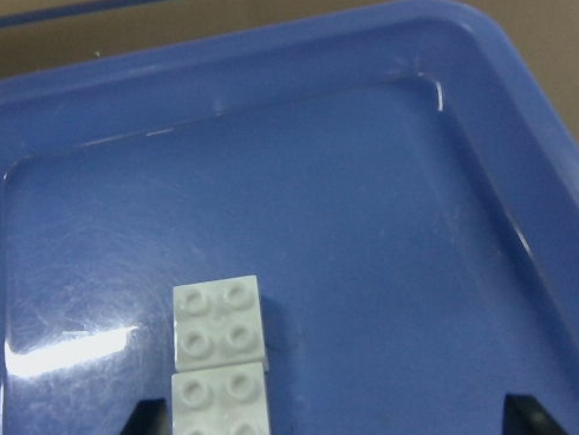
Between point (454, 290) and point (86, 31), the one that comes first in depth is point (454, 290).
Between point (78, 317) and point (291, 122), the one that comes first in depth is point (78, 317).
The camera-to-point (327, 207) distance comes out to 24.4 cm.
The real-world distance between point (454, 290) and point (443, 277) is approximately 0.7 cm.
